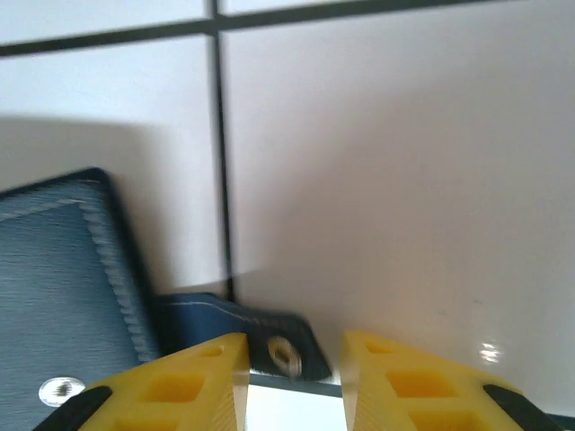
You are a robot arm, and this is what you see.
- depth of the surface at 131,345
In centimetres, please. Round it. Reply in plain English.
- I'd estimate 10 cm.
- Is the camera more than 4 cm away from the surface at 409,77? (yes/no)
- yes
- Say whether the surface at 220,171 is located less than 7 cm from the camera that shot this. (yes/no)
- no
- What's the depth of the surface at 513,103 in this frame (centimetres)? Round it. Reply in plain English.
- 8 cm or so.
